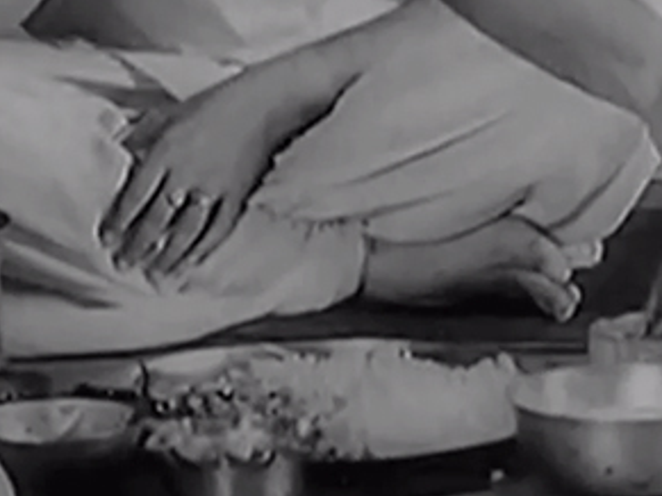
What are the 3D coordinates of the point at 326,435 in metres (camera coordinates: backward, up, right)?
(-1.94, -0.18, 0.00)

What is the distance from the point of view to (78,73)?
1.87 metres

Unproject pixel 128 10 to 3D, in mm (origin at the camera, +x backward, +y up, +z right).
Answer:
(-1875, 217, -185)

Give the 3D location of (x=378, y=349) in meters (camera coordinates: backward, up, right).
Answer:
(-1.96, -0.10, 0.05)

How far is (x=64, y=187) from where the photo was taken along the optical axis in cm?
189

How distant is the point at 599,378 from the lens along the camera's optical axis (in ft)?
6.35

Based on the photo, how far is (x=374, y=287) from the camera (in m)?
1.94

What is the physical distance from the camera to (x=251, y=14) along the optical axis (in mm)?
1859

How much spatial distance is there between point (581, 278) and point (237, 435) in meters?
0.35

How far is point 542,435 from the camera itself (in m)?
1.88

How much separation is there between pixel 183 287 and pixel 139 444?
150 millimetres

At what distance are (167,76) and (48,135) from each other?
0.39 ft

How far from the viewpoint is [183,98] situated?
73.8 inches

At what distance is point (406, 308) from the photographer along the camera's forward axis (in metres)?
1.95

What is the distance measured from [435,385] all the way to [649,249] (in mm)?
245

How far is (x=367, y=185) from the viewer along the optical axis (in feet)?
6.21

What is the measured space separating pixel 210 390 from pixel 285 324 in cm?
9

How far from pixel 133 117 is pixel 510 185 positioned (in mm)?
351
